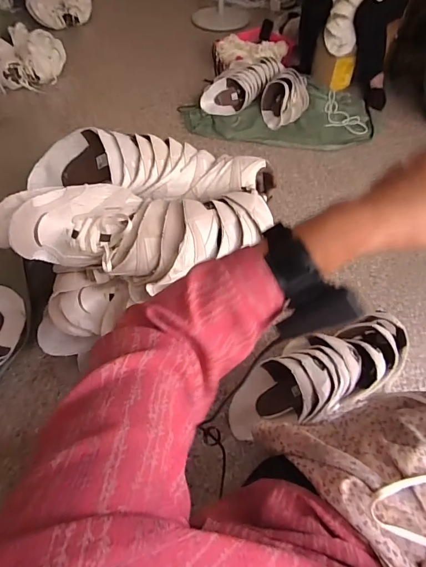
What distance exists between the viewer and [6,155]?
0.932m

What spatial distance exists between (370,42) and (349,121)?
347 millimetres

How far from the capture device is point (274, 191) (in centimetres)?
139.9

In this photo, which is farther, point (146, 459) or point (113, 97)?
point (113, 97)

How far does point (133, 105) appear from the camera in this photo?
174.3 cm

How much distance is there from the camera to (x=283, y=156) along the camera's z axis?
156.0 centimetres

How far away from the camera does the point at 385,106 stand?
179.5 cm

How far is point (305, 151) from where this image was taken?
5.280ft

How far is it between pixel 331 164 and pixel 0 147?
3.979ft

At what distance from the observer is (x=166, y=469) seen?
216 millimetres

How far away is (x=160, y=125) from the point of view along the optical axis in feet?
5.474

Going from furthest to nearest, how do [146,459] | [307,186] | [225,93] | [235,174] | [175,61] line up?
[175,61], [225,93], [307,186], [235,174], [146,459]

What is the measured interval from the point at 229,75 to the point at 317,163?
23.93 inches

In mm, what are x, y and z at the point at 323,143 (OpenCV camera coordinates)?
(501, -634, 1654)

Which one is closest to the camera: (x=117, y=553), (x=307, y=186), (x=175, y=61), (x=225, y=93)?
(x=117, y=553)

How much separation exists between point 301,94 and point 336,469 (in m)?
1.670

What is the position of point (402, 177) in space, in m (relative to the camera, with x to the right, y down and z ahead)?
(0.162, -0.091, 0.313)

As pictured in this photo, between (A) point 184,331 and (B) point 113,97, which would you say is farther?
(B) point 113,97

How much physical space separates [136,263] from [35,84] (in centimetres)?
175.4

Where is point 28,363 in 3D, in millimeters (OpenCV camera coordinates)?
(-487, 212, 966)

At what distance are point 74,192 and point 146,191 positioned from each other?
0.488 feet

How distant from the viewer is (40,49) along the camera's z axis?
1.771 m

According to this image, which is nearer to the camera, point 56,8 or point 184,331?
point 184,331
